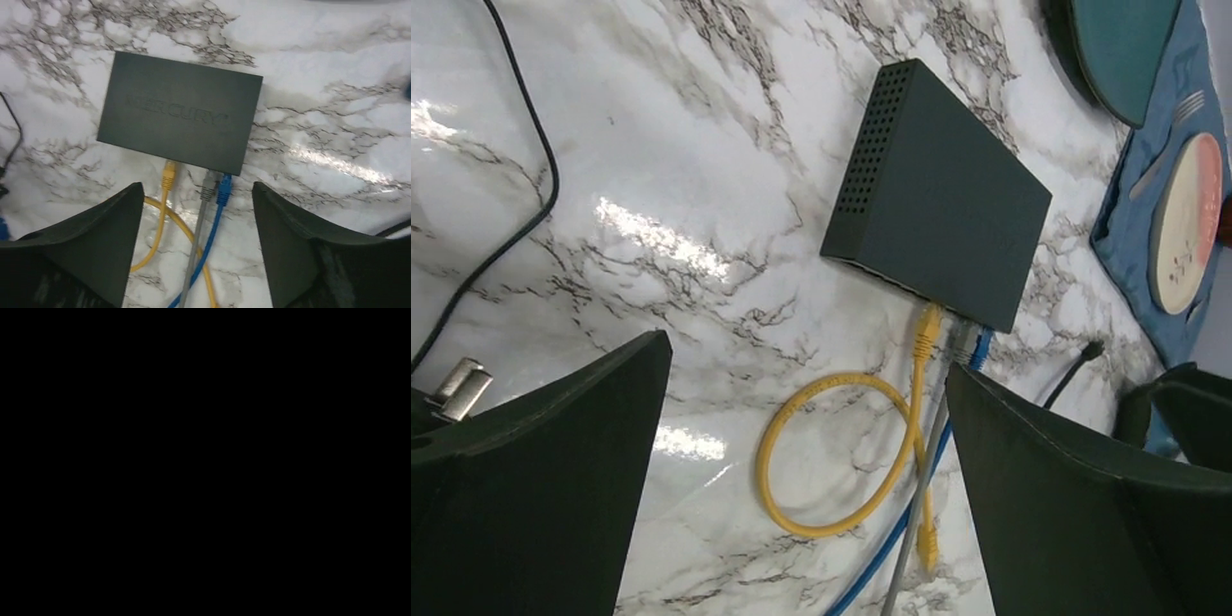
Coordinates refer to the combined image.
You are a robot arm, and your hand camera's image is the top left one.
How far apart are the jaw tips and the switch seen at column 180, row 118, in inches? Answer: 4.7 inches from the fingertips.
